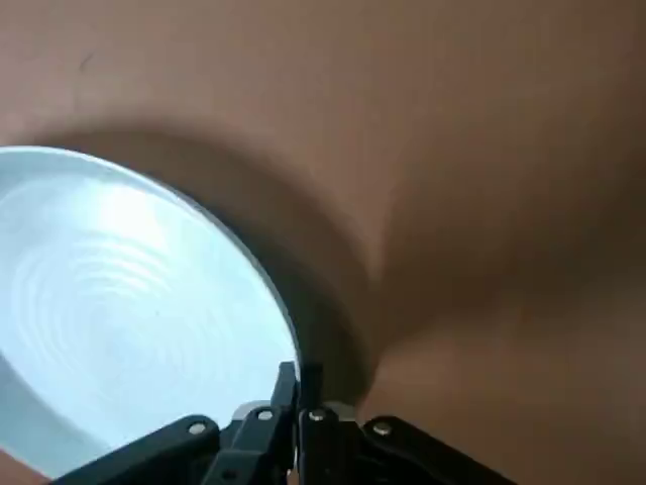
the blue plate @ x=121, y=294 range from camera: 168 millimetres.
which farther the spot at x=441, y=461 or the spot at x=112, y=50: The spot at x=112, y=50.
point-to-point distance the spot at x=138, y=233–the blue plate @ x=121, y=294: 34 millimetres.
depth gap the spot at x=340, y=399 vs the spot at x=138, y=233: 27 millimetres.
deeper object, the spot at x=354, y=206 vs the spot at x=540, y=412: The spot at x=540, y=412.
